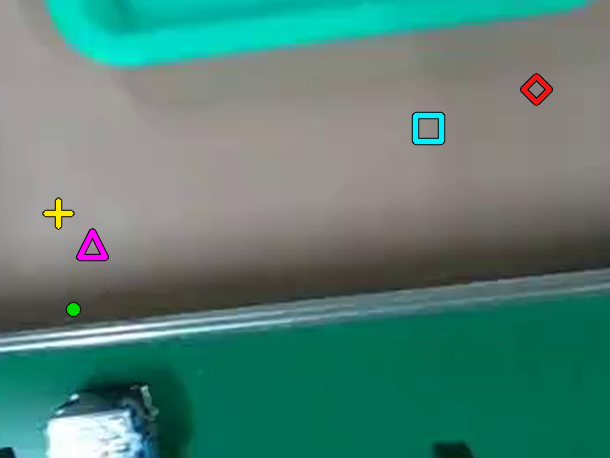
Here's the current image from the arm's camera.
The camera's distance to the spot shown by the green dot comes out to 37 centimetres.
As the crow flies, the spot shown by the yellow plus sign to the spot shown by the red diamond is 25 centimetres.
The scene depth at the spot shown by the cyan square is 34 centimetres.
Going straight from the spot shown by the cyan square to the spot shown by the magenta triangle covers 18 centimetres.
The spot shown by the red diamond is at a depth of 34 centimetres.
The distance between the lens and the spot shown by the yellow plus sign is 36 centimetres.
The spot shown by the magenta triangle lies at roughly 36 centimetres from the camera.
